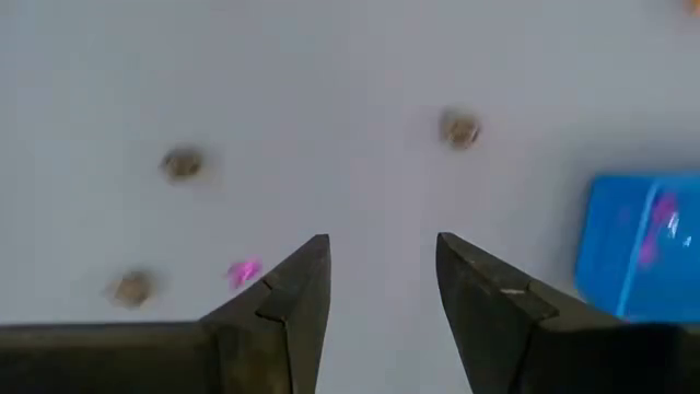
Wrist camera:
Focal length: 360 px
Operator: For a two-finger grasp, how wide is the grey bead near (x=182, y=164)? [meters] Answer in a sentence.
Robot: A grasp on the grey bead near (x=182, y=164) requires a jaw opening of about 0.025m.
